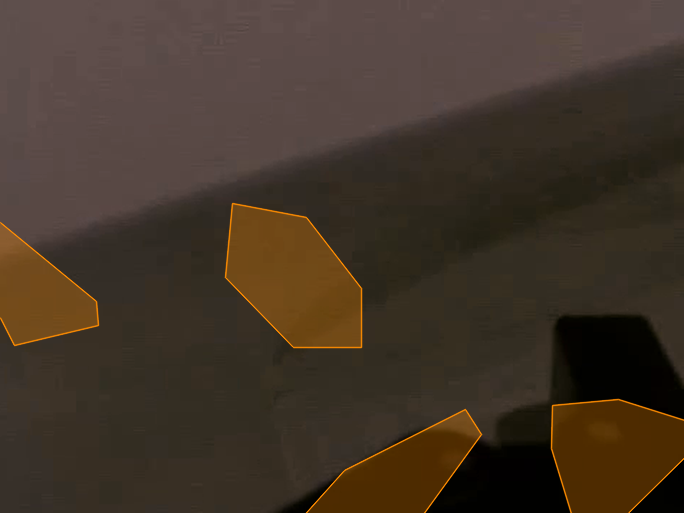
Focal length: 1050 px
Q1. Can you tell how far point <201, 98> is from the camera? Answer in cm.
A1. roughly 10.2 cm

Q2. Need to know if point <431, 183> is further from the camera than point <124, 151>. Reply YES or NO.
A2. YES

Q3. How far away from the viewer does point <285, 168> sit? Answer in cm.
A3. roughly 10.2 cm

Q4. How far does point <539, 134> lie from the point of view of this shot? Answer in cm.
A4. roughly 12.0 cm

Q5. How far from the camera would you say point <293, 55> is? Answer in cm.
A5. roughly 10.2 cm

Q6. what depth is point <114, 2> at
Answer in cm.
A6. roughly 10.4 cm

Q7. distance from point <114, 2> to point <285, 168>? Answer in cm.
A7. roughly 2.3 cm

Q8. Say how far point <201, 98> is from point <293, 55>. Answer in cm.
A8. roughly 1.0 cm

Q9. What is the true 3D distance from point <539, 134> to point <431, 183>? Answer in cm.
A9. roughly 1.6 cm

